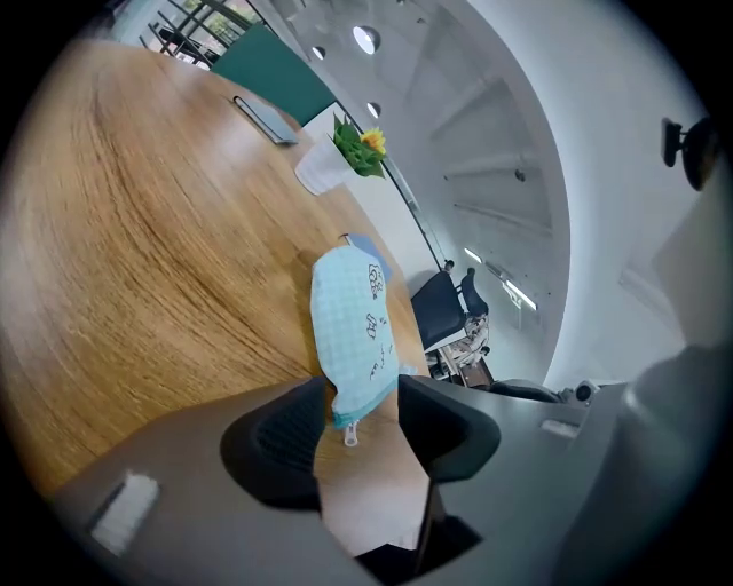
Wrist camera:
Which one is closer to the lens, the spot at pixel 507,359 or the pouch at 349,332, in this image? Tell me briefly.
Looks like the pouch at 349,332.

How far off is the pouch at 349,332 from the spot at pixel 507,359? [metres] Roughly is fine. Tell me briefly.
It comes to 5.30 metres.

Range to the spot at pixel 457,247? [metres] Roughly is fine. Tell me briefly.
Somewhere near 5.53 metres.

Which is closer to where the photo was taken from, the spot at pixel 205,318 or the spot at pixel 346,288? Tell me briefly.
The spot at pixel 205,318 is closest.

